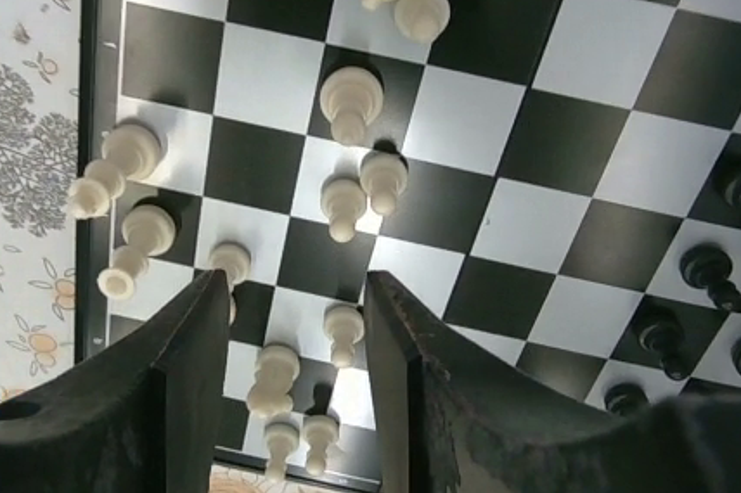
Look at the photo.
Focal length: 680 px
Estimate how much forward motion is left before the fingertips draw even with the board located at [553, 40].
8.4 centimeters
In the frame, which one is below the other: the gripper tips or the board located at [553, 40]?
The gripper tips
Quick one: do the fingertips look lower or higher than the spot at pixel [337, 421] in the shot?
Higher
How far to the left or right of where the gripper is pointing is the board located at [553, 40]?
Right 7.7 centimeters
